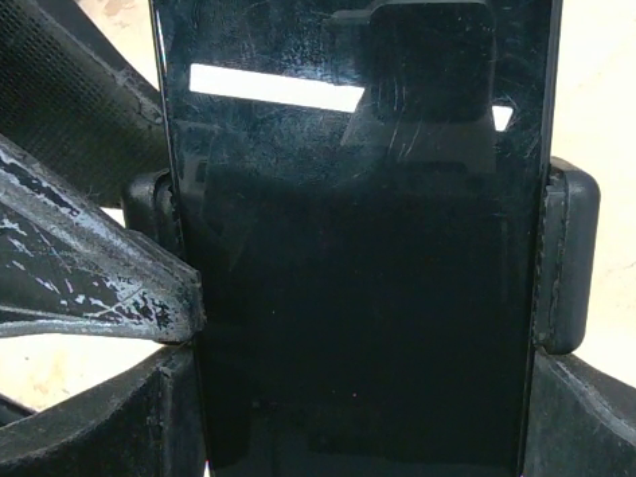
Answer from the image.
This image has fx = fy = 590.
How far away is the black phone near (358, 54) from the hand's fingertips, in meters? Round it.
Answer:
0.07
